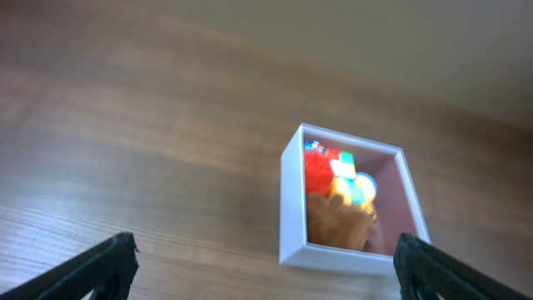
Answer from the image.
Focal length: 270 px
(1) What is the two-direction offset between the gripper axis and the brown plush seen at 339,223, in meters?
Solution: Right: 0.097 meters, then down: 0.175 meters.
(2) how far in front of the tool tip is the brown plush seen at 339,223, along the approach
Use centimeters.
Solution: ~21.1 centimeters.
